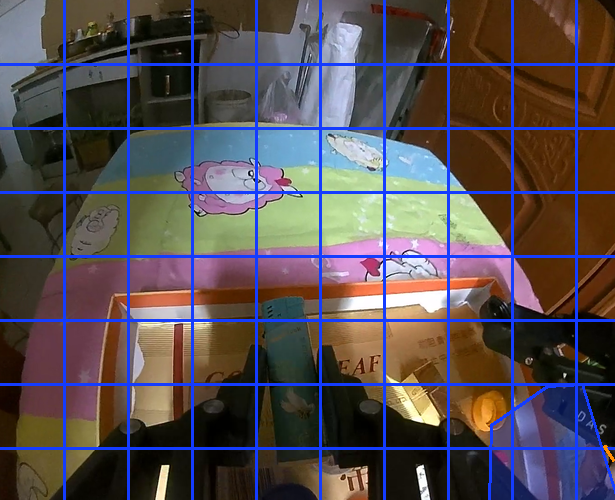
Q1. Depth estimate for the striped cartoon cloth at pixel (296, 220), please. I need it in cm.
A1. About 25.4 cm from the camera.

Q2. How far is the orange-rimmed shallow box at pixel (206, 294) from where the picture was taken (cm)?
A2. It's 15.1 cm away.

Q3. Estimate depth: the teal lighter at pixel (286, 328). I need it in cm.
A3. Depth: 12.6 cm.

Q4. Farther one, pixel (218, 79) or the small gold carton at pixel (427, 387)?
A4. Pixel (218, 79), it's more distant.

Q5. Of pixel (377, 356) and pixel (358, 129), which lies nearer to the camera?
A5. Pixel (377, 356) is closer.

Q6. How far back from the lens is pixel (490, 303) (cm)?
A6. I'd estimate 15.3 cm.

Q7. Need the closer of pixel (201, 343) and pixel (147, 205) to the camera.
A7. The nearer one is pixel (201, 343).

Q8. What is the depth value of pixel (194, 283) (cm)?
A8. The camera is 18.7 cm from pixel (194, 283).

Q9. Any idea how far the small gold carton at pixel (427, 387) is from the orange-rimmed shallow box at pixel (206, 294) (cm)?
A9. That's roughly 14.4 cm.

